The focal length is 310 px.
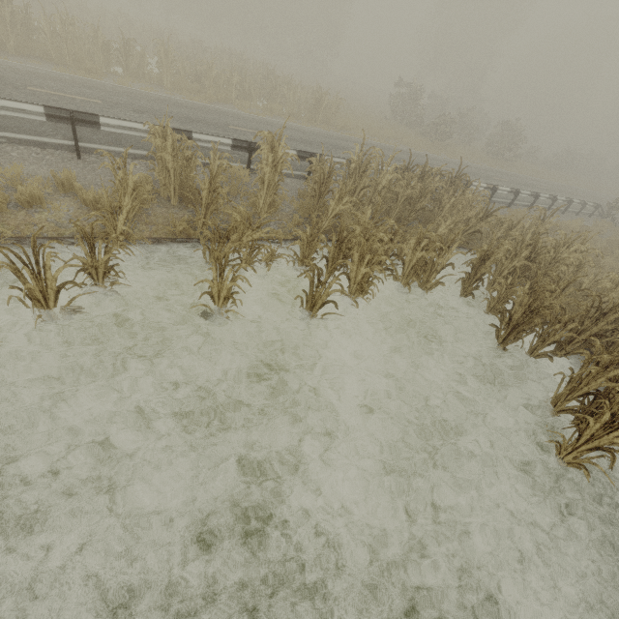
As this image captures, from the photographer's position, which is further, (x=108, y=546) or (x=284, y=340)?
(x=284, y=340)

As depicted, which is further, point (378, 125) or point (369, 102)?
point (369, 102)

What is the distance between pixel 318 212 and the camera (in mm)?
8047

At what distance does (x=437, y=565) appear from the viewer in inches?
144

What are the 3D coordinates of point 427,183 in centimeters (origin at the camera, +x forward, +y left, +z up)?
(934, -357, 381)

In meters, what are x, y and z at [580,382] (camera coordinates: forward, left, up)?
(5.15, -4.51, -1.21)

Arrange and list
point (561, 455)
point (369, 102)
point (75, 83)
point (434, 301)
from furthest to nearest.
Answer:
point (369, 102) → point (75, 83) → point (434, 301) → point (561, 455)

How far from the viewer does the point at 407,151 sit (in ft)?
63.3

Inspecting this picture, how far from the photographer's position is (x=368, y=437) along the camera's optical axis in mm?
4727

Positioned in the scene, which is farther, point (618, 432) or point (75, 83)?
point (75, 83)

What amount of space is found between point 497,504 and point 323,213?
712 centimetres

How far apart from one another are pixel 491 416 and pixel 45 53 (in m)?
20.1

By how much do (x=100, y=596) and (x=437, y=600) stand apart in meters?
3.42

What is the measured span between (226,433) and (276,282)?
12.0 ft

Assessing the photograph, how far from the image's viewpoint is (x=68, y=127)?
7805 millimetres

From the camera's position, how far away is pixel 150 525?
3.26m

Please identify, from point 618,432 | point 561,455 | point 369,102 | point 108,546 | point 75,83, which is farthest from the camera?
point 369,102

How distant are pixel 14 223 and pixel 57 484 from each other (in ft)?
14.2

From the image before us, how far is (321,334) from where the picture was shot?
620cm

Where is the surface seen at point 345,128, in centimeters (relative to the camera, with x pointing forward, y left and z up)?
(2003, -235, 1174)

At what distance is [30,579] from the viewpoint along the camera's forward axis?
2760 mm

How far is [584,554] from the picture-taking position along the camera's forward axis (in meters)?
4.04
